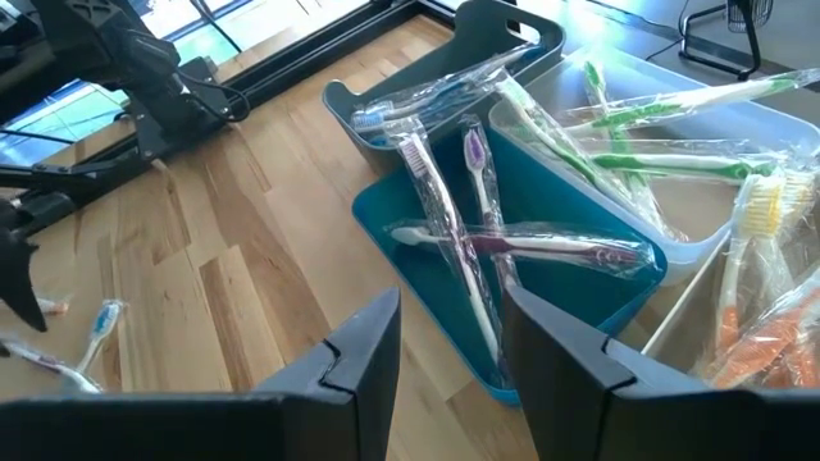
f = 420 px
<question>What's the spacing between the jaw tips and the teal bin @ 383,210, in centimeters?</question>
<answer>22.6cm</answer>
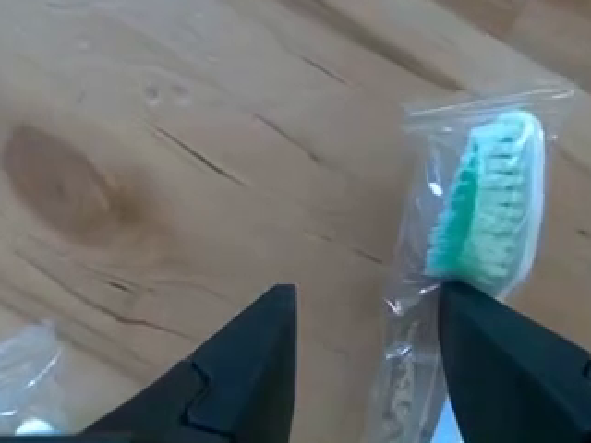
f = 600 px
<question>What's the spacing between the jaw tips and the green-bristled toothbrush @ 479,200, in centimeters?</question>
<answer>2.6cm</answer>
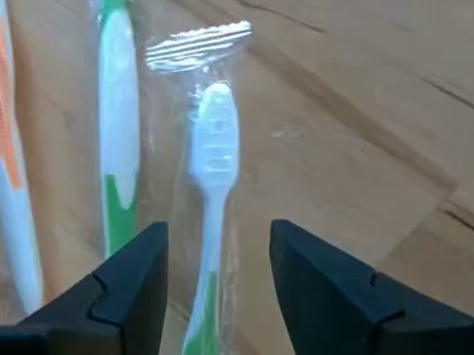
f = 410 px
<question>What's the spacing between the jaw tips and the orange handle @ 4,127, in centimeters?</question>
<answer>9.3cm</answer>
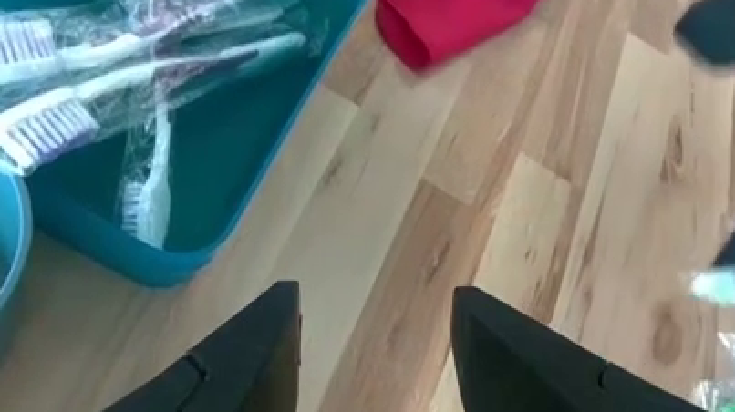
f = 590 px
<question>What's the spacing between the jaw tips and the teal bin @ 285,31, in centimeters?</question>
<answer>20.6cm</answer>
